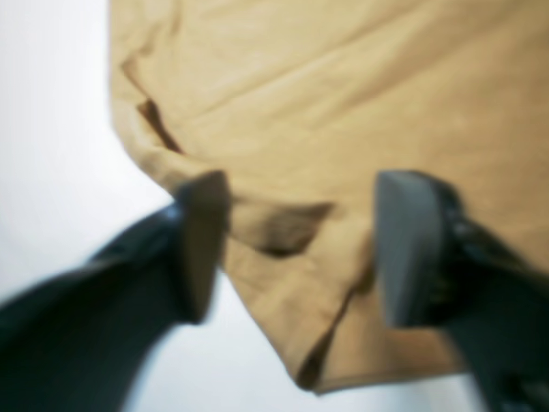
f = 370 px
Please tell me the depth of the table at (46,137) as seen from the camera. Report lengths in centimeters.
41.9 cm.

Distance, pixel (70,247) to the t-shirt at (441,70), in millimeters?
341 mm.

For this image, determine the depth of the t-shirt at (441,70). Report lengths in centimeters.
17.0 cm.

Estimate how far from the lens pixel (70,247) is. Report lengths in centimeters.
35.8 cm.

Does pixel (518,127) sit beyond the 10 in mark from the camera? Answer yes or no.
No.

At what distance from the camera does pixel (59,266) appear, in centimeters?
36.5 cm.

